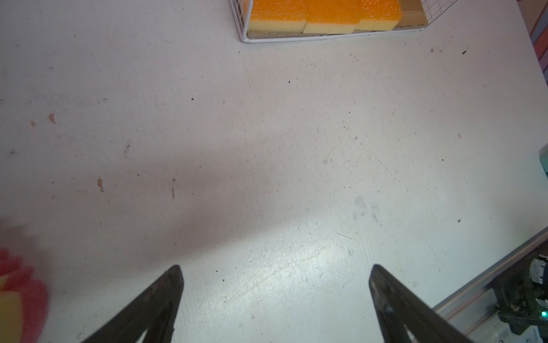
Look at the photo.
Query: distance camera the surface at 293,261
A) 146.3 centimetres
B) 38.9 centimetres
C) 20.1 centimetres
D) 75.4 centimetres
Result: C
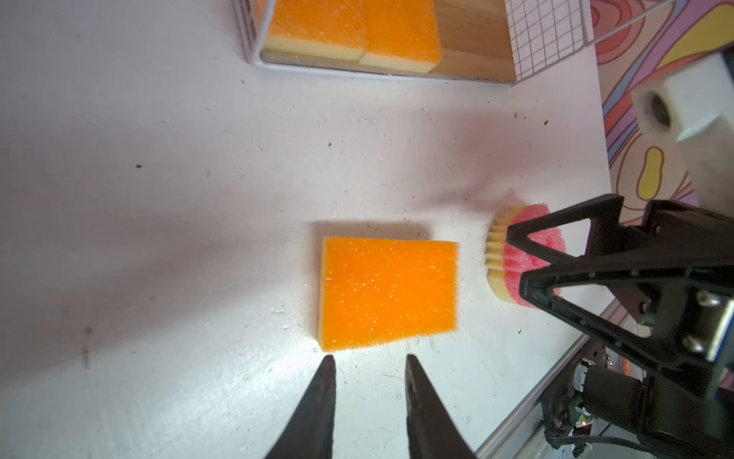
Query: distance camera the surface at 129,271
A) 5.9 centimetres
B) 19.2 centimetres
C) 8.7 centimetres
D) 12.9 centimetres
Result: D
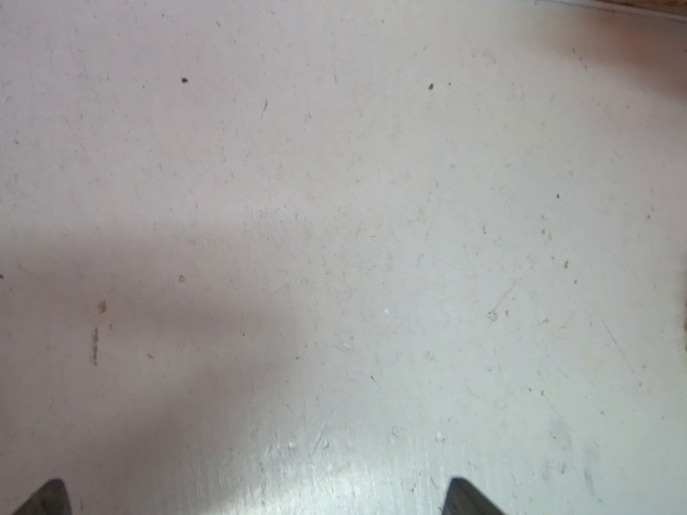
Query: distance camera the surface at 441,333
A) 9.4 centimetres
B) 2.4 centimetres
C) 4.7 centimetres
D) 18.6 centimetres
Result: D
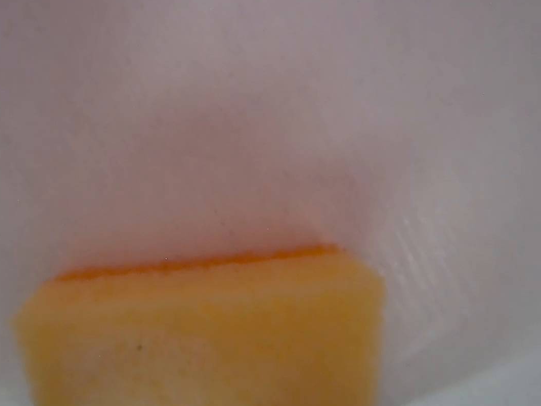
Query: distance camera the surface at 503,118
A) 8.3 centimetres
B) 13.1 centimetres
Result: A
